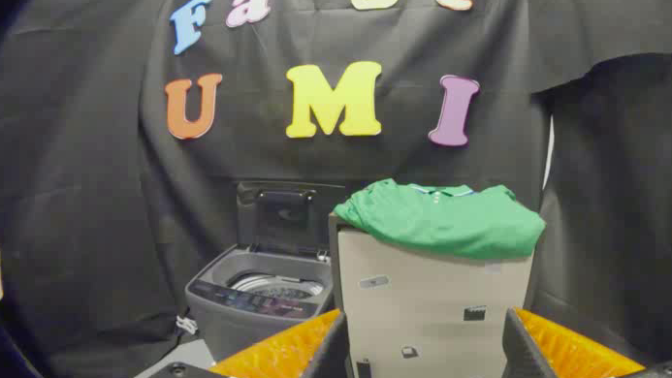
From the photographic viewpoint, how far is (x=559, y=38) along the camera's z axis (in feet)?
2.048

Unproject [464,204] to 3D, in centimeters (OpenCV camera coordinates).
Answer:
(24.1, 3.5, 55.8)

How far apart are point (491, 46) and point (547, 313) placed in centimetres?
118.1

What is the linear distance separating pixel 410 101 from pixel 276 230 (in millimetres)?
668

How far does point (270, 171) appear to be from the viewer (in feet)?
3.966

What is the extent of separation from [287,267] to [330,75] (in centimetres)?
76.1

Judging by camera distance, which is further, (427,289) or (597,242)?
(597,242)

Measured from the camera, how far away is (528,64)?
0.866 m

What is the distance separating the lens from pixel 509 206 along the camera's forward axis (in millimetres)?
527

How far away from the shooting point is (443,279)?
0.499 m

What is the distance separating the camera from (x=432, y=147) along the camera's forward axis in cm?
106.8

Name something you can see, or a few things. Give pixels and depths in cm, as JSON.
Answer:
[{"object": "grey top-loading washing machine", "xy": [258, 305], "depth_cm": 63.6}, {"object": "pale cabinet", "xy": [427, 345], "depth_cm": 54.0}, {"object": "green garment", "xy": [443, 216], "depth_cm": 51.3}]

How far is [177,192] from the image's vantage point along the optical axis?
51.85 inches

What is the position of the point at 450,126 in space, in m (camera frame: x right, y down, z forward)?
(0.397, -0.259, 1.038)

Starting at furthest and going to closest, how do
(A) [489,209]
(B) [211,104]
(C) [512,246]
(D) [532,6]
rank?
(B) [211,104]
(D) [532,6]
(A) [489,209]
(C) [512,246]

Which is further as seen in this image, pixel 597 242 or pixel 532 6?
pixel 532 6

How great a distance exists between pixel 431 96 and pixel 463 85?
0.418ft

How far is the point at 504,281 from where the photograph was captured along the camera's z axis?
1.538ft
